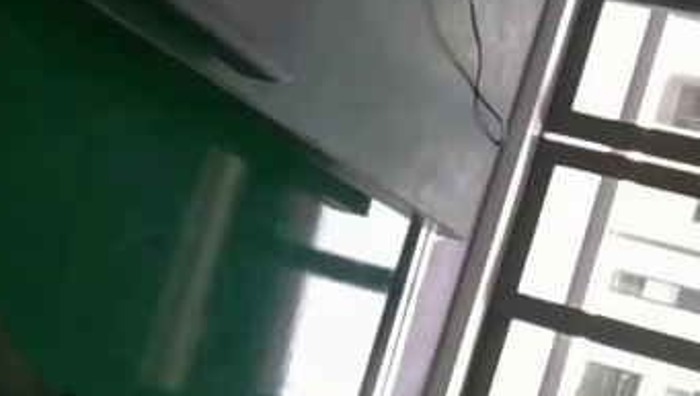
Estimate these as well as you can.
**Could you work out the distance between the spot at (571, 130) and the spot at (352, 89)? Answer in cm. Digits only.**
282.8

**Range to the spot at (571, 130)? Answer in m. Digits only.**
3.286

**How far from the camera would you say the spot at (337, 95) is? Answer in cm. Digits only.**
57.3

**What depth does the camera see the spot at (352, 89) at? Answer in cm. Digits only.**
58.9

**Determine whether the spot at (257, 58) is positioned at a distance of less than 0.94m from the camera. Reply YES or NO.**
YES

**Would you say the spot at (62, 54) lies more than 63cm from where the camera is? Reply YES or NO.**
NO

